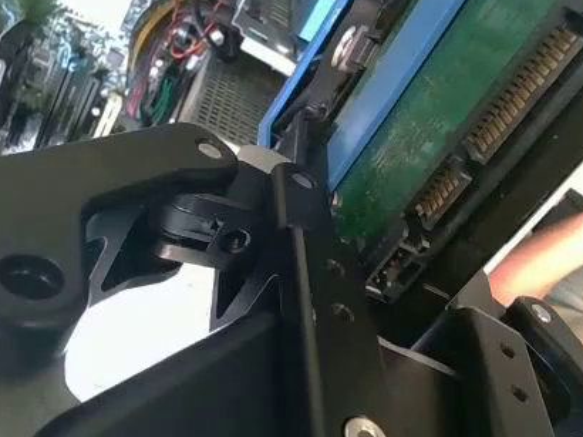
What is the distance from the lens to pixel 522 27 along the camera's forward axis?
0.312ft

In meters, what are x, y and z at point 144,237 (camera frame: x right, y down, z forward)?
(-0.026, 0.003, 0.104)

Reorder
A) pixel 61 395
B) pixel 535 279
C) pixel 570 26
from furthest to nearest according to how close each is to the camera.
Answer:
pixel 535 279 > pixel 570 26 > pixel 61 395

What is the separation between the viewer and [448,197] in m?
0.106

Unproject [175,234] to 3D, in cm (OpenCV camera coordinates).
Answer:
(-2.1, 0.3, 10.5)

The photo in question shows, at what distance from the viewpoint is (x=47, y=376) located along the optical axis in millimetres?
68

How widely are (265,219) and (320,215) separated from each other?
11mm

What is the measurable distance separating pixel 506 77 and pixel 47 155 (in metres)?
0.077

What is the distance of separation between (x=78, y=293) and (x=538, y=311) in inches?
3.67

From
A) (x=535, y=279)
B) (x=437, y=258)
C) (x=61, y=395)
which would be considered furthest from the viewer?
(x=535, y=279)

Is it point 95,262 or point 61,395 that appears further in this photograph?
point 95,262

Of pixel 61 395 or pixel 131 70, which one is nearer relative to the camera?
pixel 61 395

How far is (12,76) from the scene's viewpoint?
414 millimetres

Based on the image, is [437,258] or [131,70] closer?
[437,258]

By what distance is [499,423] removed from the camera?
7.8cm

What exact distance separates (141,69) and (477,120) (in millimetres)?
313

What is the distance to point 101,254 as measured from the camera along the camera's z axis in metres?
0.096

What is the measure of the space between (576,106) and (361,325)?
5.1 cm

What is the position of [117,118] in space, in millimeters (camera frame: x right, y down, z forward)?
(-138, -80, 453)

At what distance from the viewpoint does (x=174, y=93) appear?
404 mm

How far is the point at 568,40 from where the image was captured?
0.088 meters

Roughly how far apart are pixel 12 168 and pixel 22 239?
0.015 m

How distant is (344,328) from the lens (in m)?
0.080
